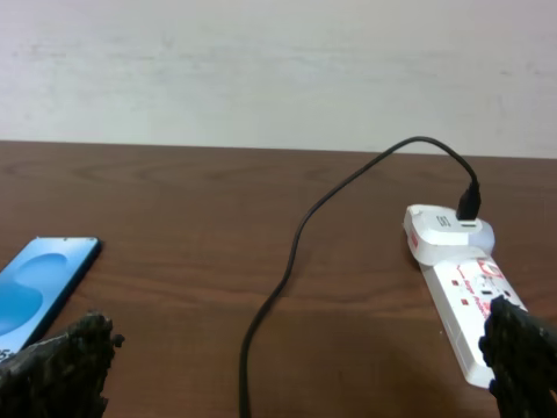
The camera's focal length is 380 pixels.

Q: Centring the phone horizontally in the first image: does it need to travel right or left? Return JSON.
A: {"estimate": "right"}
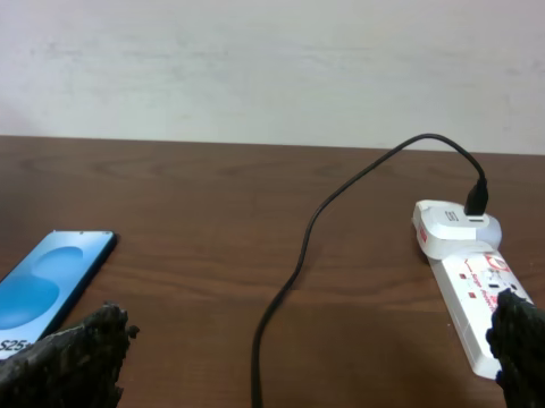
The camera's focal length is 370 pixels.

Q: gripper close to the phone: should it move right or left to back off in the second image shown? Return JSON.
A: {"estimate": "right"}
